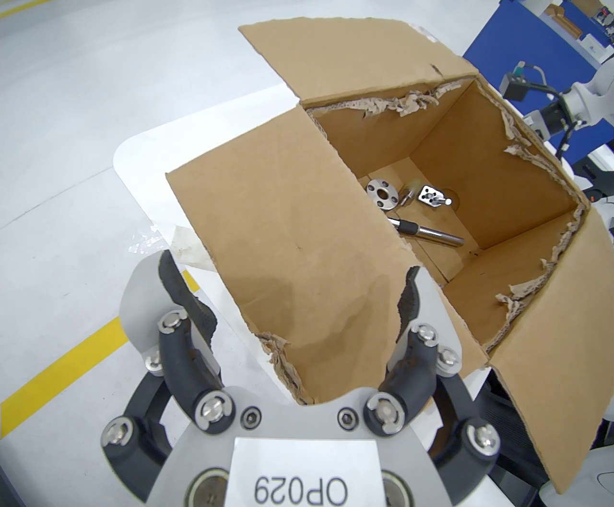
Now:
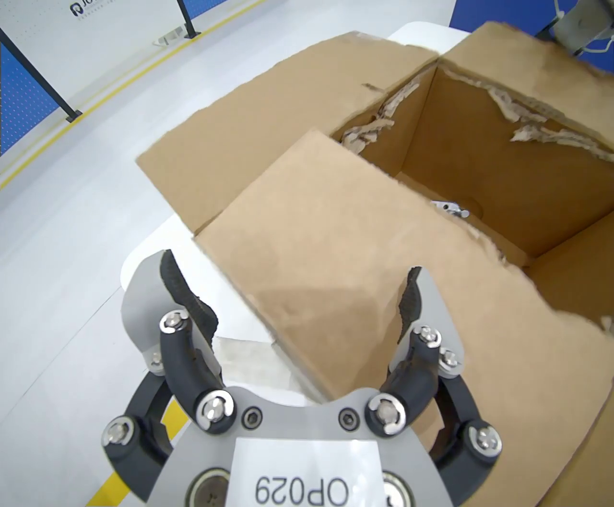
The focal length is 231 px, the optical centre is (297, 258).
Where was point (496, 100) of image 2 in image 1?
[504, 119]
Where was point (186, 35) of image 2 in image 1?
out of view
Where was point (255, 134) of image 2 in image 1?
[346, 59]
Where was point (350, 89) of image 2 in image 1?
[418, 63]
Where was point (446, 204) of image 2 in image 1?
[434, 192]
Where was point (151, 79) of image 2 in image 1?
out of view
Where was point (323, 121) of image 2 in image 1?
[398, 75]
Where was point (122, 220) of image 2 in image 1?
[72, 121]
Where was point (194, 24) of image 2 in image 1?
out of view
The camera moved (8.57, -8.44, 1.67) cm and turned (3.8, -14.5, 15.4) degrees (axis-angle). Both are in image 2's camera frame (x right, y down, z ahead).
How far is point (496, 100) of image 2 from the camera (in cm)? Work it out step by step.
Match in image 1: (504, 119)
Lens distortion: too large to triangulate
Estimated depth: about 19.7 cm
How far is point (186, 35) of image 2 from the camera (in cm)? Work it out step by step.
Match in image 1: out of view, so can't triangulate
Estimated depth: about 217.9 cm
